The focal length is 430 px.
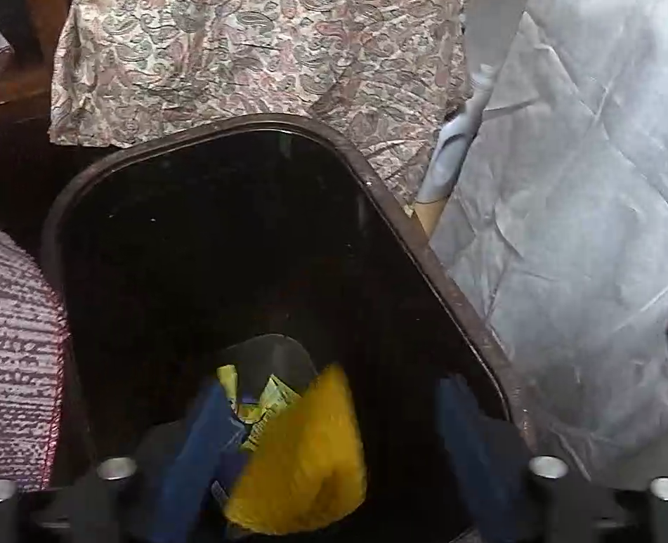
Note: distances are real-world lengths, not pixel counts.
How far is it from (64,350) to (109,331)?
0.182 metres

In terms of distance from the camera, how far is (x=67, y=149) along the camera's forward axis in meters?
0.542

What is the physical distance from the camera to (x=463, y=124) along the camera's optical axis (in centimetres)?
69.6

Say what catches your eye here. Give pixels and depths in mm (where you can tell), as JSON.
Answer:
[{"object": "green-yellow wrapper", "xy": [262, 399]}, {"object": "dark bin", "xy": [402, 237], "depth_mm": 239}, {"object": "yellow foam net", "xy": [304, 469]}]

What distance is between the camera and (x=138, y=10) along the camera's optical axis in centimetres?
40.4

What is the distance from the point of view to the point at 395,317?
10.68 inches

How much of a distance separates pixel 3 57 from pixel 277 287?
1.059 ft

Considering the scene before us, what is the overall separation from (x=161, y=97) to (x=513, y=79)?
1.424 feet

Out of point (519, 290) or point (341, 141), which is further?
point (519, 290)

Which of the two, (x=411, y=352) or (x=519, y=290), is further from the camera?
(x=519, y=290)

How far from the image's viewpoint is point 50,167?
0.554 metres

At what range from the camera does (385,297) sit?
274 mm

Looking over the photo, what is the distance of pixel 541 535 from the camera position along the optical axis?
0.187 ft

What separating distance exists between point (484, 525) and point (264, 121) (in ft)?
0.912

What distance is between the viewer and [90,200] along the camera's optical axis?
24.5cm

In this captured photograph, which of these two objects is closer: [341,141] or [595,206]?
[341,141]

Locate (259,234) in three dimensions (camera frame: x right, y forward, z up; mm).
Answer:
(-63, 363, 31)

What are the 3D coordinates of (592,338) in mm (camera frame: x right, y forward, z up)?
(245, 354, -63)
